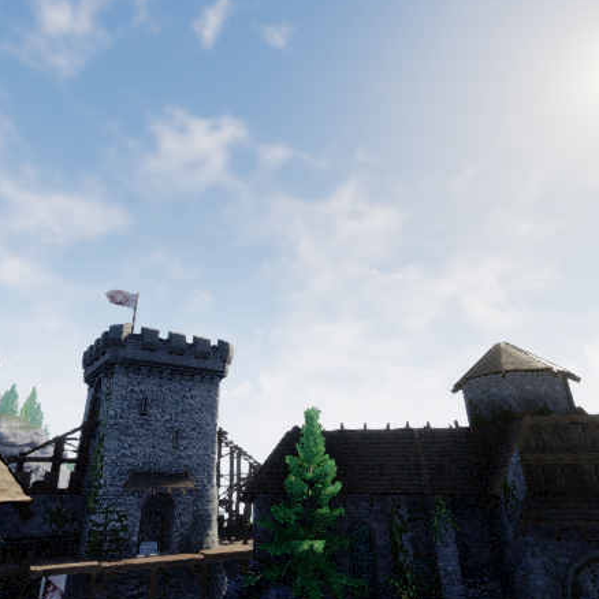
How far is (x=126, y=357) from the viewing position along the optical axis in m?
36.5

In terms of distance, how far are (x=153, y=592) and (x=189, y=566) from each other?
9.15 feet

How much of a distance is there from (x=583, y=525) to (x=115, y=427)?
30.6 metres

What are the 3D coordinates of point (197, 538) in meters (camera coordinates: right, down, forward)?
(-8.34, 19.06, 35.92)

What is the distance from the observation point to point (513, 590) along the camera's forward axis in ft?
69.3

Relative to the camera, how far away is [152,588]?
30.7 meters

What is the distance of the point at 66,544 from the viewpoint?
107 feet

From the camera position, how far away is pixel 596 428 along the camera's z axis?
67.9ft

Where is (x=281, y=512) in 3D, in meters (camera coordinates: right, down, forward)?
(-0.94, 9.42, 20.11)

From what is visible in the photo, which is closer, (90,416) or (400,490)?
(400,490)

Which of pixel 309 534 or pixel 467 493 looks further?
pixel 467 493

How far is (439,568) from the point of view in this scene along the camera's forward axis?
21953 mm

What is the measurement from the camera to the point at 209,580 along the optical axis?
35224 mm

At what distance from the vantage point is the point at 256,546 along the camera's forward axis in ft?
77.1

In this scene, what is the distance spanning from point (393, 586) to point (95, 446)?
24.7 metres

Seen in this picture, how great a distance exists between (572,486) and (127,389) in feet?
101

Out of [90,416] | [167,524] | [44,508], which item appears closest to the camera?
[44,508]

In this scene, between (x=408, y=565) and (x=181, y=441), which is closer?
(x=408, y=565)

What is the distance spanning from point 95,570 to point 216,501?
37.2ft

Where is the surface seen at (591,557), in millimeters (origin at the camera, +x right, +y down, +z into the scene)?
(11339, 10086, 18811)

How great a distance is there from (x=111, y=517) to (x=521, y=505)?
27801 millimetres

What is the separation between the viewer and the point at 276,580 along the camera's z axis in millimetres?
20412

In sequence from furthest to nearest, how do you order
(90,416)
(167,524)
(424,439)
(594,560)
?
(90,416), (167,524), (424,439), (594,560)
